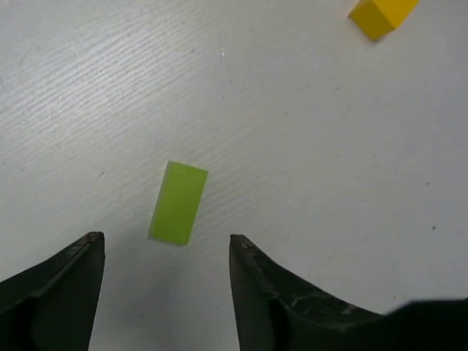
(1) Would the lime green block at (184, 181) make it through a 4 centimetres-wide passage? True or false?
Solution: true
